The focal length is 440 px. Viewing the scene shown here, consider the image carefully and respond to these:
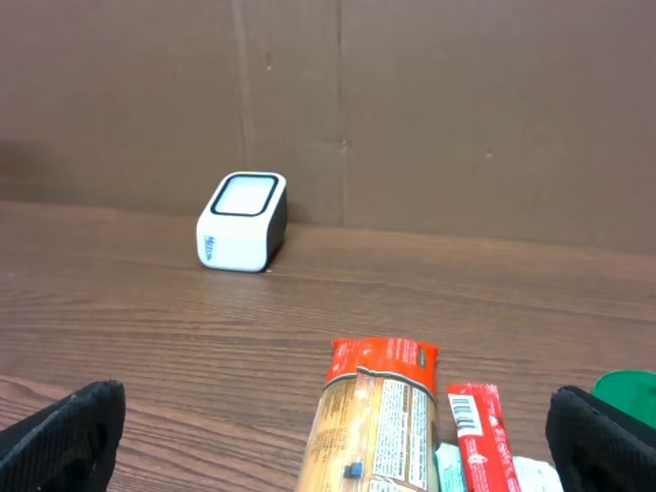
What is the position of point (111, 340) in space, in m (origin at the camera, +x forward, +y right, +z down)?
(0.422, -0.204, 0.090)

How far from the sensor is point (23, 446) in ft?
0.223

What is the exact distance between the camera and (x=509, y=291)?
0.477 metres

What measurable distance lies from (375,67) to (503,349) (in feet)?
1.215

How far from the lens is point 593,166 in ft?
1.737

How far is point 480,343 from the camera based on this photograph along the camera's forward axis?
398 mm

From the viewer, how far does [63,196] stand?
31.41 inches

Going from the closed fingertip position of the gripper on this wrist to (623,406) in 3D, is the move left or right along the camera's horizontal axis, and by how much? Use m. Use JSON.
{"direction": "right", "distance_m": 0.156}

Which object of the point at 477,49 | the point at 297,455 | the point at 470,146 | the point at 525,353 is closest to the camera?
the point at 297,455

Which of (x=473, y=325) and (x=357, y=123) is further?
(x=357, y=123)

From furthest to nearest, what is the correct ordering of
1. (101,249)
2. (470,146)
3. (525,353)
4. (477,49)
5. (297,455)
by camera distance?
1. (101,249)
2. (470,146)
3. (477,49)
4. (525,353)
5. (297,455)

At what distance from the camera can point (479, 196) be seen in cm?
58.4

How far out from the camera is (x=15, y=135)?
775 millimetres

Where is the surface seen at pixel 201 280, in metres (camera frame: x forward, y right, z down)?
(0.520, -0.147, 0.041)

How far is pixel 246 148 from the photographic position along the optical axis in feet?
2.143

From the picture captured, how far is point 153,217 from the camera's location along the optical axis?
70.8 cm

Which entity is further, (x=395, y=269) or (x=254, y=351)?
(x=395, y=269)

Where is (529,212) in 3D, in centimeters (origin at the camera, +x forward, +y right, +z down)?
(57.5, 26.5, -4.4)

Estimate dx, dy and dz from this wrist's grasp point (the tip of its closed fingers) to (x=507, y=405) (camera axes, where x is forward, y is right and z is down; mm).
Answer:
(236, 134, 86)

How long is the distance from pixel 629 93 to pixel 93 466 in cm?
59.8

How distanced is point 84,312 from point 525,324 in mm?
448

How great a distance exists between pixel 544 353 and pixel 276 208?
0.331 meters

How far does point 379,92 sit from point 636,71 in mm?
290

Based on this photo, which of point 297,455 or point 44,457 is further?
point 297,455

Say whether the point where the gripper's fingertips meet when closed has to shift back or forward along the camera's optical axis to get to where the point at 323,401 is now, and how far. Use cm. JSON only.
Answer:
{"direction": "forward", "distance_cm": 21.8}

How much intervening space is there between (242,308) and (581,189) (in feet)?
1.429

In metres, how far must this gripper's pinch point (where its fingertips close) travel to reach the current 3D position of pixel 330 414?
0.212
